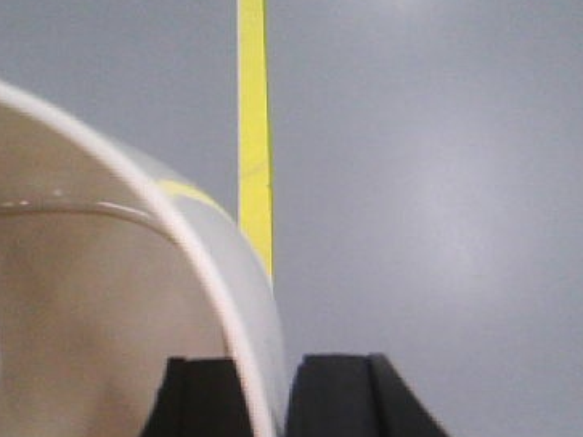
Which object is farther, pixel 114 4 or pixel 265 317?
pixel 114 4

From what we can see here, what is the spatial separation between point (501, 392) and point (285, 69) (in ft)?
2.450

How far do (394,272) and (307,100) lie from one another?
0.415 m

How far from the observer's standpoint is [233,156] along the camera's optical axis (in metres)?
1.418

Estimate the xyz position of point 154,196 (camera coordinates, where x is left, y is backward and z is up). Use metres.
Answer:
(0.019, -0.113, 0.003)

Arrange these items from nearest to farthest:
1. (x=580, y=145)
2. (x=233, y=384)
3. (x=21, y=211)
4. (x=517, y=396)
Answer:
(x=233, y=384) < (x=21, y=211) < (x=517, y=396) < (x=580, y=145)

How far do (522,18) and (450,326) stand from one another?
2.393 ft

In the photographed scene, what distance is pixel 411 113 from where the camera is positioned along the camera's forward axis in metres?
1.456

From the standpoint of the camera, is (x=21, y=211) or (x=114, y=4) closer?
(x=21, y=211)

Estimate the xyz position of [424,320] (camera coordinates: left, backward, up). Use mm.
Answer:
(-200, -1198, -153)

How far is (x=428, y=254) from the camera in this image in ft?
4.159

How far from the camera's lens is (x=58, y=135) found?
0.133 m

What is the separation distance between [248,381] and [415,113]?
1393 mm

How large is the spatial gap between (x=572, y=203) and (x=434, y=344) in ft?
1.160

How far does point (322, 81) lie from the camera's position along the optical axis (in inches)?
59.99

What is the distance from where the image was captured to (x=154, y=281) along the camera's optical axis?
18.1 cm

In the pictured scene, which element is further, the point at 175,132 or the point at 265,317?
the point at 175,132

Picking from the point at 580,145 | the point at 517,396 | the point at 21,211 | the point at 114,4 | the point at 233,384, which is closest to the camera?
the point at 233,384

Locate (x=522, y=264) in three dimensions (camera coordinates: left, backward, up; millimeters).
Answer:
(-359, -1246, -71)

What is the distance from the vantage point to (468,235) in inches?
50.63

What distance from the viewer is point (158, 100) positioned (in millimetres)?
1516

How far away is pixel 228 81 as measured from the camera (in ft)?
5.043

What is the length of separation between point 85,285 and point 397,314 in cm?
105.1
